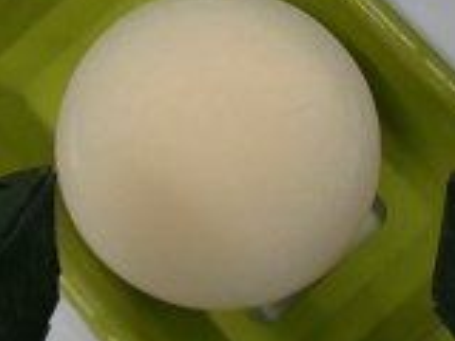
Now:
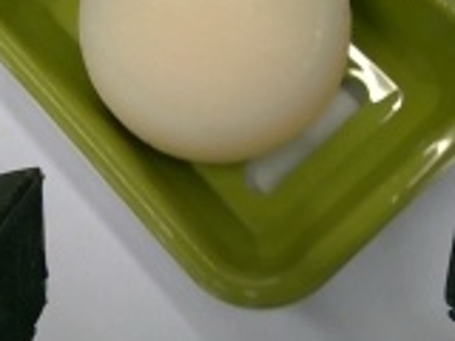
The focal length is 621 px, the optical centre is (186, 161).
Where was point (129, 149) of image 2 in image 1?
[115, 289]
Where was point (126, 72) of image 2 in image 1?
[113, 214]
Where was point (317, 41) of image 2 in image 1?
[343, 187]
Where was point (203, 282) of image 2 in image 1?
out of view
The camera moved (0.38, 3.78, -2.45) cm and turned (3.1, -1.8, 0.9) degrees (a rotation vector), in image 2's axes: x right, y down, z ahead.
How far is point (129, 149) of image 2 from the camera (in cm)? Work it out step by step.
Same point in image 1: (115, 289)
Lens distortion: small
Without the rotation = (115, 289) rotated by (-3.1, 1.8, -0.9) degrees = (136, 325)
Shift in y = 325 − 149 = 176 px
Pixels from centre = 325 − 161 = 164 px
Depth = (focal length × move down − pixels from centre × move ahead) ÷ shift = (621 × 3.78 − 164 × (-2.45)) ÷ 176 = (2347.38 − (-401.8)) ÷ 176 = 2749.18 ÷ 176 = 15.6 cm
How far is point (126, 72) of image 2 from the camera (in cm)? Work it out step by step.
Same point in image 1: (113, 214)
Lens distortion: small
Without the rotation = (113, 214) rotated by (-3.1, 1.8, -0.9) degrees = (133, 249)
Shift in y = 249 − 72 = 177 px
Pixels from centre = 249 − 161 = 88 px
Depth = (focal length × move down − pixels from centre × move ahead) ÷ shift = (621 × 3.78 − 88 × (-2.45)) ÷ 177 = (2347.38 − (-215.6)) ÷ 177 = 2562.98 ÷ 177 = 14.5 cm
